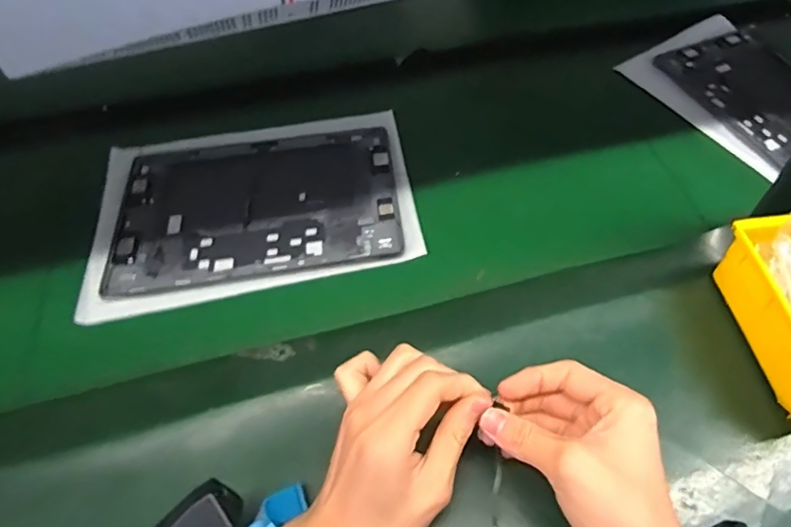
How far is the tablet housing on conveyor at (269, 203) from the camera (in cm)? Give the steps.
Endpoints: (109, 247), (399, 206)
Physical span ≈ 28.3 cm
Span in the image = √((399 − 109)² + (247 − 206)²) = 293 px
Focal length ≈ 530 px
Distance from the camera = focal length × physical span / span in the image = 530 × 28.3 / 293 = 51.2 cm
